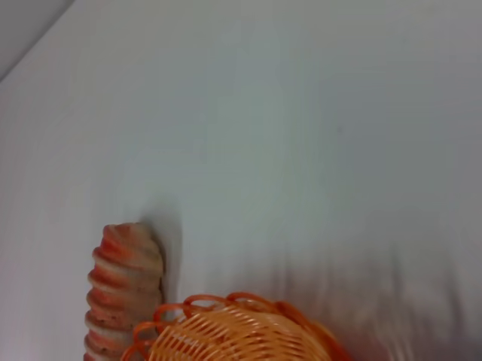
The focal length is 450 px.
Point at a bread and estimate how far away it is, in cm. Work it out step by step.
Location: (125, 290)
Endpoints: (88, 290), (162, 294)
Size in the image = √((162 − 88)² + (294 − 290)²) = 74 px
Physical size ≈ 5.5 cm
Depth = focal length × physical size ÷ size in the image = 450 × 5.5 ÷ 74 = 33.4 cm
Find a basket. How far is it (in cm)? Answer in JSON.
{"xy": [233, 343], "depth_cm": 22.0}
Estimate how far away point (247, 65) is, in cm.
27.9
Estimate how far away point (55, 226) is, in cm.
48.1
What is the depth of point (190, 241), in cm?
31.0
